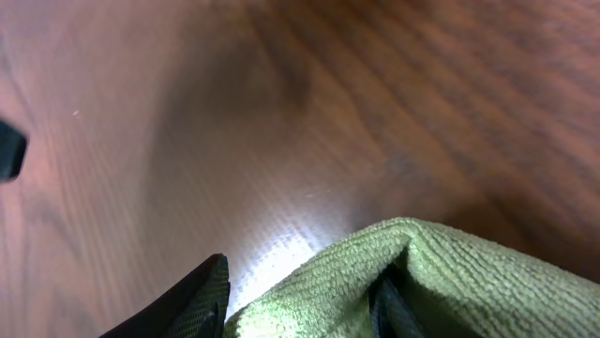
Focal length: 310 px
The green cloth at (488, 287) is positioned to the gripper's right.
